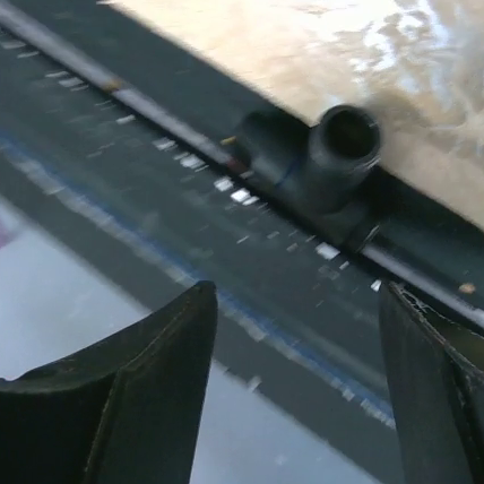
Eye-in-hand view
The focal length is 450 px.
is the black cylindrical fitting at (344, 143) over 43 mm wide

no

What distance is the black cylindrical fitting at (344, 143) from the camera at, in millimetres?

130 mm

